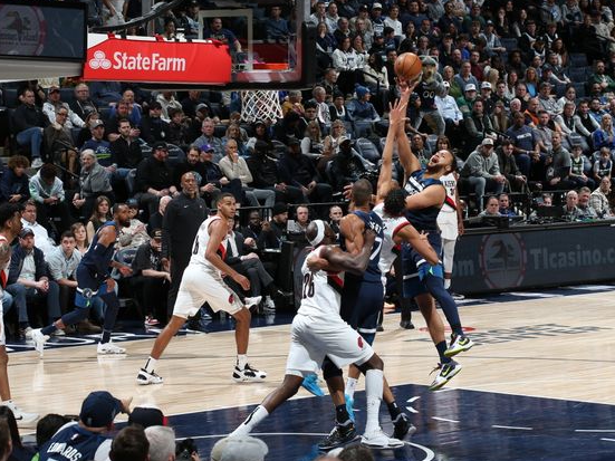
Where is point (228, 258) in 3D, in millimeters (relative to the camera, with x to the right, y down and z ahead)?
(-998, 351, 17250)

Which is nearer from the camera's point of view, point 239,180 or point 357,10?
point 239,180

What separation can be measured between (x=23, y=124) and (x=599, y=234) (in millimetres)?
9231

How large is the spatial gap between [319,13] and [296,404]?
45.6 feet

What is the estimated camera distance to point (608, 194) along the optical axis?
23.4 m

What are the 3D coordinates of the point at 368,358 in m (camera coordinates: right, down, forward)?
(0.43, 0.90, 9.55)

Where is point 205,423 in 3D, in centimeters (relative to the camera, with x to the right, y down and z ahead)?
(-79, 150, 1063)

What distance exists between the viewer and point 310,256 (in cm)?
946

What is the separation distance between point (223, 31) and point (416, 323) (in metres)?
5.23

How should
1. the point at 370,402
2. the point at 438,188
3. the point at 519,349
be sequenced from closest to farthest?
the point at 370,402 → the point at 438,188 → the point at 519,349

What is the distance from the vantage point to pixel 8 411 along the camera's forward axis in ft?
22.9

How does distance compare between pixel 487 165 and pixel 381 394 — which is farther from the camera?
pixel 487 165

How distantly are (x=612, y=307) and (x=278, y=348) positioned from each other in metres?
5.58

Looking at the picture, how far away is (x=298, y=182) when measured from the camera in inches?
813

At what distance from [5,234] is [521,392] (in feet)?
15.2

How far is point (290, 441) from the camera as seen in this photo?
10030 mm

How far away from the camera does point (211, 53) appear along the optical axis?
13.5 meters

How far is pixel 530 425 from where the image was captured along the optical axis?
409 inches

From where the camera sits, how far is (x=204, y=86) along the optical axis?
13.4 metres

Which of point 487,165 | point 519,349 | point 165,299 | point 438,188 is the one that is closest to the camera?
point 438,188

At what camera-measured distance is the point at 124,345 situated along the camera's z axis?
1566 centimetres

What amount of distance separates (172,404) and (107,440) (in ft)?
15.4

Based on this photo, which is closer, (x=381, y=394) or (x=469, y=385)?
(x=381, y=394)
